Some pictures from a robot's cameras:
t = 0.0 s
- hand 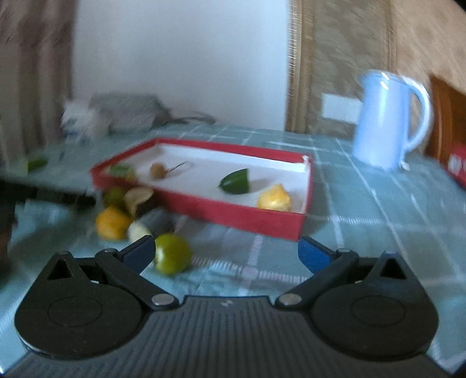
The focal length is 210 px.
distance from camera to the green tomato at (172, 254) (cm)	16.4
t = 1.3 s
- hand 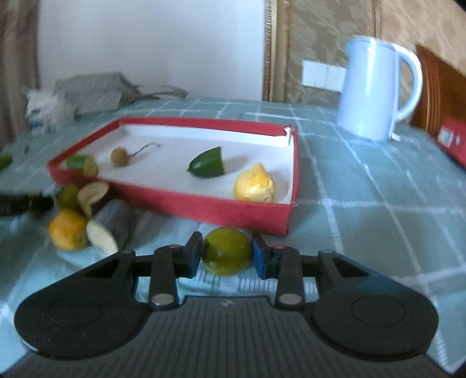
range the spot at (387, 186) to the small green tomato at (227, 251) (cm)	26.2
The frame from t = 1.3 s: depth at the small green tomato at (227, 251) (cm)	12.1
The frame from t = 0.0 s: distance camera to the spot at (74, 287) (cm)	5.1
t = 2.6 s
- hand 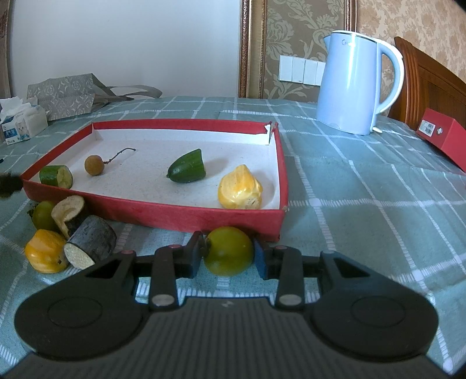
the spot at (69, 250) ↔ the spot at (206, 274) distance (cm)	10.4
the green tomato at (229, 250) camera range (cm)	12.1
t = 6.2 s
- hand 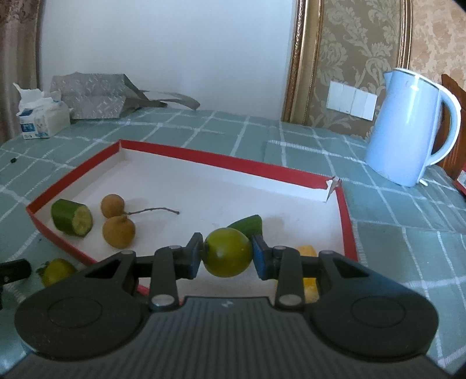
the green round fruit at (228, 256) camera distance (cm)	12.0
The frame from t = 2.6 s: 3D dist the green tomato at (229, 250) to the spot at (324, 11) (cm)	80.4
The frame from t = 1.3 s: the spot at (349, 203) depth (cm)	21.8
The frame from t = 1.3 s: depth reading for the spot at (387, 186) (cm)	24.6
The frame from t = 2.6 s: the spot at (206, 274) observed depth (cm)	14.8
